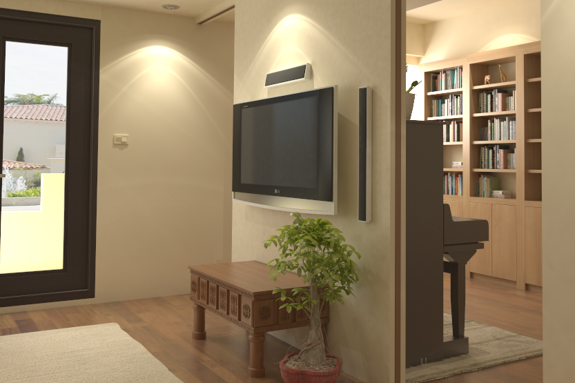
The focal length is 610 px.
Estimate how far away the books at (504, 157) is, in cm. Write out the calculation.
Edges: (503, 145), (503, 169)
Actual span ≈ 25.8 cm
Apparent span = 169 − 145 = 24 px
Distance = focal length × actual span / apparent span = 610 × 25.8 / 24 = 655.8 cm
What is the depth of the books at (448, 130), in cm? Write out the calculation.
Edges: (448, 122), (448, 142)
Actual span ≈ 23.8 cm
Apparent span = 142 − 122 = 20 px
Distance = focal length × actual span / apparent span = 610 × 23.8 / 20 = 725.9 cm
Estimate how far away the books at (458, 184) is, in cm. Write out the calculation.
Edges: (457, 174), (457, 195)
Actual span ≈ 24.6 cm
Apparent span = 195 − 174 = 21 px
Distance = focal length × actual span / apparent span = 610 × 24.6 / 21 = 714.6 cm
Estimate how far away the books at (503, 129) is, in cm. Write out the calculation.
Edges: (503, 120), (503, 140)
Actual span ≈ 21.3 cm
Apparent span = 140 − 120 = 20 px
Distance = focal length × actual span / apparent span = 610 × 21.3 / 20 = 649.6 cm
